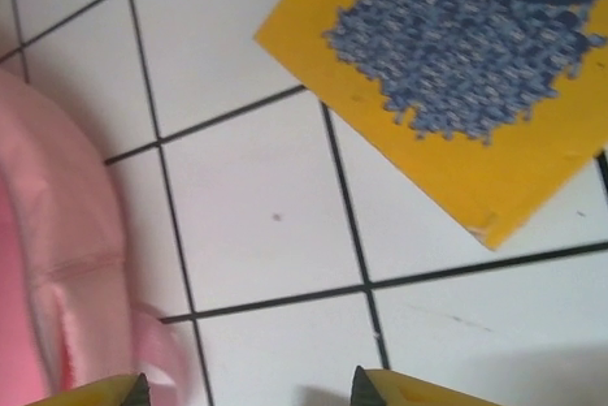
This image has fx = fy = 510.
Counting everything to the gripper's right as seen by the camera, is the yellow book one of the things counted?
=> Yes.
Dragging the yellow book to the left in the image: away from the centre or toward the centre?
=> Toward the centre.
